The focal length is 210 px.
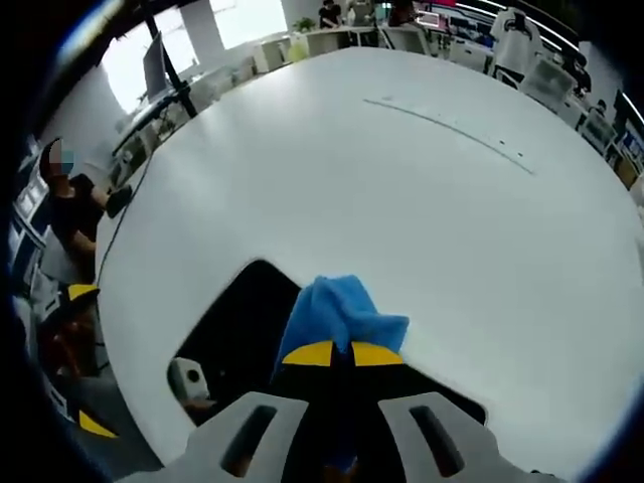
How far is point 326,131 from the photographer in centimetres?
25.8

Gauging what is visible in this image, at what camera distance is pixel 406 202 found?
185 mm

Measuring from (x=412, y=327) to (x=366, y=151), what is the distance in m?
0.191

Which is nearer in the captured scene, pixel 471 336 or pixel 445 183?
pixel 471 336

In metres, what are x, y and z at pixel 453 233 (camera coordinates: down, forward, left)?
(-0.011, 0.164, -0.106)

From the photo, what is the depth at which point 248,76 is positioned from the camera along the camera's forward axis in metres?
3.234

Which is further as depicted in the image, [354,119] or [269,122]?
[269,122]

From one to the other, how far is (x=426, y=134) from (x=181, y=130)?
1.931 ft

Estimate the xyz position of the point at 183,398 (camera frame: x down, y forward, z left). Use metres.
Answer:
(0.137, 0.116, 0.133)

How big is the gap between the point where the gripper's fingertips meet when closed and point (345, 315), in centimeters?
2.0

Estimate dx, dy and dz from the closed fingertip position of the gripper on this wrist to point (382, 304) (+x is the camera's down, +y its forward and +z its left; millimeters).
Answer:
(-13, 19, -25)

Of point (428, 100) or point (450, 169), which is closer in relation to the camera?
point (450, 169)

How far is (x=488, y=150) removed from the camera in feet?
0.695

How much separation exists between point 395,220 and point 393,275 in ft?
0.164

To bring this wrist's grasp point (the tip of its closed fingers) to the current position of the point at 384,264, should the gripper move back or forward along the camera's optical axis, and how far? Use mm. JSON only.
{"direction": "forward", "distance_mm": 33}

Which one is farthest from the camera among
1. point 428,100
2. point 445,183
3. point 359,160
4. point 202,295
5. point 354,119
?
point 428,100

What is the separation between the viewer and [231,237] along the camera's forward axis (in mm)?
194

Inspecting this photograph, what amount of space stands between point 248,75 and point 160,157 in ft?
15.471

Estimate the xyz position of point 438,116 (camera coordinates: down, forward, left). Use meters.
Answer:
(-0.204, 0.257, -0.166)

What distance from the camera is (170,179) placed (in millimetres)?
281

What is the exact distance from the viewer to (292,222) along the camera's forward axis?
0.191 metres

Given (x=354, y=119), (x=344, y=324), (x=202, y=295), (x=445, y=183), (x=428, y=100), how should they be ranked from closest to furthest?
1. (x=344, y=324)
2. (x=202, y=295)
3. (x=445, y=183)
4. (x=354, y=119)
5. (x=428, y=100)

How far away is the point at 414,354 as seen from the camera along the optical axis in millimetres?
126

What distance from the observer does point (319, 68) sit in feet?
1.470

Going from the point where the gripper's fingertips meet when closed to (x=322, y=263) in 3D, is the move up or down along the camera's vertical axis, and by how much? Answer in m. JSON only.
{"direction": "up", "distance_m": 0.042}

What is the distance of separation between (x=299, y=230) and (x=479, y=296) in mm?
163

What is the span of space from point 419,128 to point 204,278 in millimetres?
317
